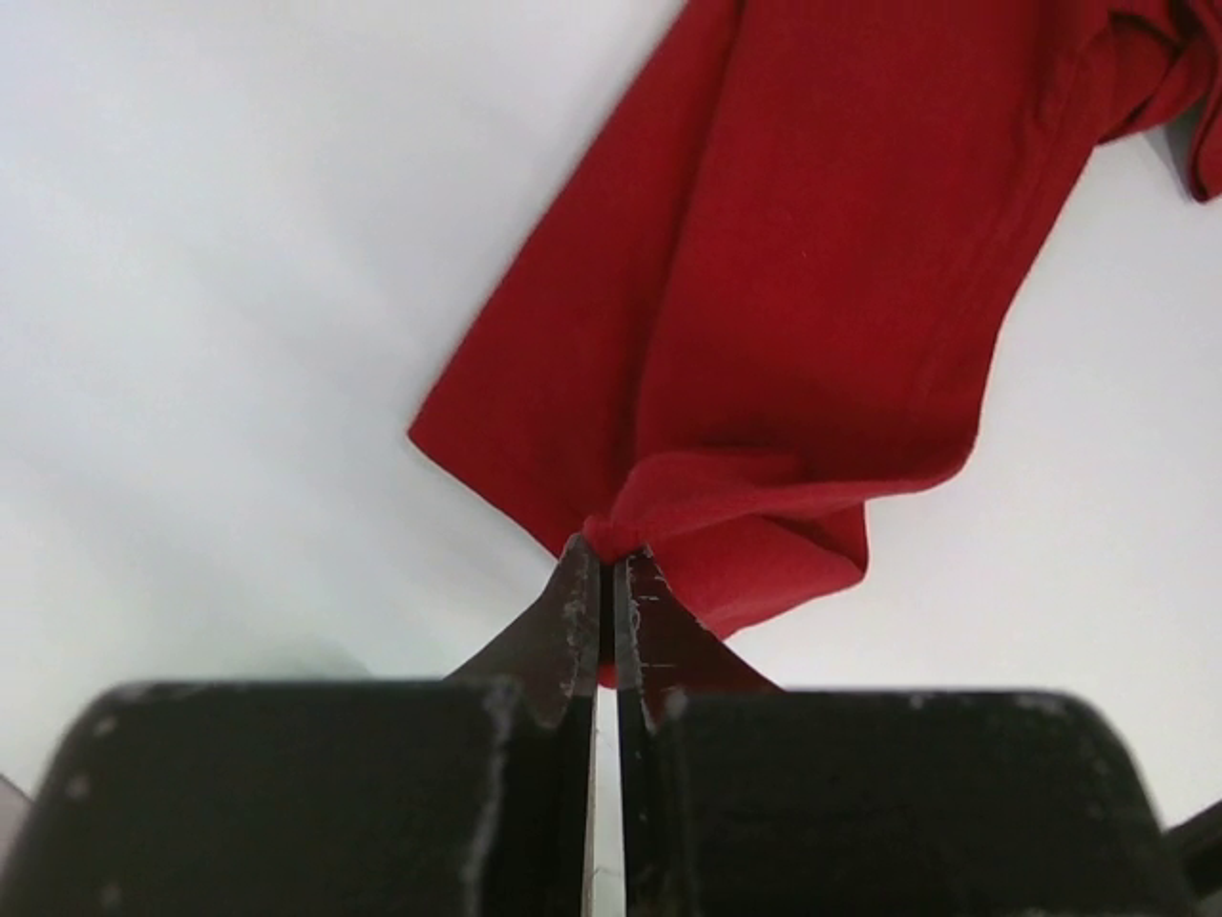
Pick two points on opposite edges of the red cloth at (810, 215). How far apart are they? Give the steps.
True size ~ 17.2 cm
Endpoints: (648, 64), (984, 376)
Size in the image = sqrt((984 - 648)**2 + (376 - 64)**2) = 459 px
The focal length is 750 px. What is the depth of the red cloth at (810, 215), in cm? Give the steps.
Depth = focal length * true size / size in the image = 750 * 17.2 / 459 = 28.1 cm
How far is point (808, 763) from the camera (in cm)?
3.2
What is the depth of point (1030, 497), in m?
0.30
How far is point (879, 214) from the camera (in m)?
0.27
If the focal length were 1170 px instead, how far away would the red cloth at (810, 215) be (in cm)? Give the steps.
Depth = focal length * true size / size in the image = 1170 * 17.2 / 459 = 43.8 cm
